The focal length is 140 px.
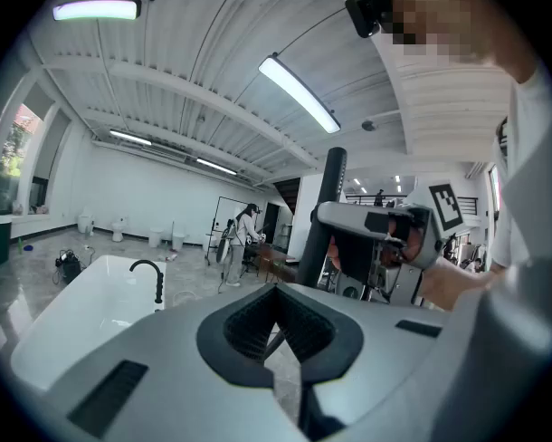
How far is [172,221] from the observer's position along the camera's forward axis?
3734mm

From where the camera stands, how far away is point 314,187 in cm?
346.8

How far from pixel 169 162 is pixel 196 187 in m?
1.203

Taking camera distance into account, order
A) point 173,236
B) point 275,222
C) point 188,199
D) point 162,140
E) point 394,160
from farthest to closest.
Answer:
point 275,222
point 188,199
point 173,236
point 162,140
point 394,160

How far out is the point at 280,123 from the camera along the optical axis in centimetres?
197.7

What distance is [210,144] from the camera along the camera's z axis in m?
2.914

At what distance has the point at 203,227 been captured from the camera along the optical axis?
14.499 feet

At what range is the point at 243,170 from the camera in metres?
3.787

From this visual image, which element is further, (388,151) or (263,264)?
(263,264)

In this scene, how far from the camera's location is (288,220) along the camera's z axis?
20.612 feet

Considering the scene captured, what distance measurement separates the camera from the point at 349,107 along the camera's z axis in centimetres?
135.0

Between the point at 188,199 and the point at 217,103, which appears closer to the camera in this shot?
the point at 217,103

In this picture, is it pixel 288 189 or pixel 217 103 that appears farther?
pixel 288 189

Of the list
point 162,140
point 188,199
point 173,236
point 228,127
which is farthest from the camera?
point 188,199

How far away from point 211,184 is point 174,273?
129.44 inches

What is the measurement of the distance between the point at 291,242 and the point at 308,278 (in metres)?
3.406

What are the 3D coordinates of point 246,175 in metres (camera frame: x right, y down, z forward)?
(-0.976, -1.524, 4.329)

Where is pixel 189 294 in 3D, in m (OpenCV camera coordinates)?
(-1.284, 1.112, 1.686)

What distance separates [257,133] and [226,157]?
1304 mm

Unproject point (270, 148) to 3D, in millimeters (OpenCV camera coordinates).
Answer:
(-127, -1635, 2824)

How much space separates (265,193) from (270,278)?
12.440ft

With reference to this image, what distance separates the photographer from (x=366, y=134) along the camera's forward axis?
5.720 ft

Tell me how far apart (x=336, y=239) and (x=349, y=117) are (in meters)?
2.242
